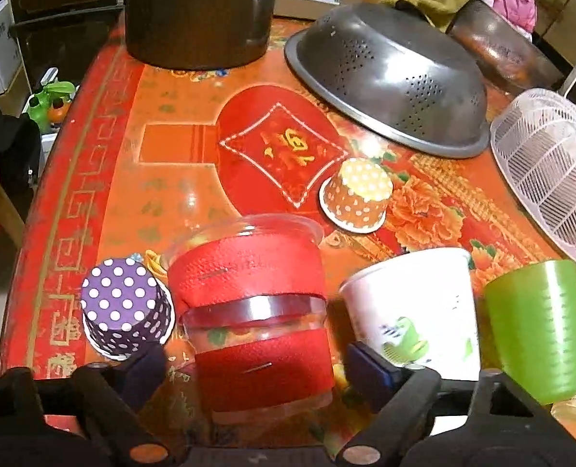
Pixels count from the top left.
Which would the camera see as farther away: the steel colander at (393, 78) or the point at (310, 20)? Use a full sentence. Of the steel colander at (393, 78) and the point at (310, 20), the one sitting further away is the point at (310, 20).
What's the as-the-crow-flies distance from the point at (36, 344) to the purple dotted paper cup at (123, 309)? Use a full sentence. A straight line from the point at (36, 344) to the purple dotted paper cup at (123, 309) would be 6.7 centimeters long.
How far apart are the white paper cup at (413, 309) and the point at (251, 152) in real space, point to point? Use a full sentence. The real-world distance between the white paper cup at (413, 309) and the point at (251, 152) is approximately 17.4 centimeters.
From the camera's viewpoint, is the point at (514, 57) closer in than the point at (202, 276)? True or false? false
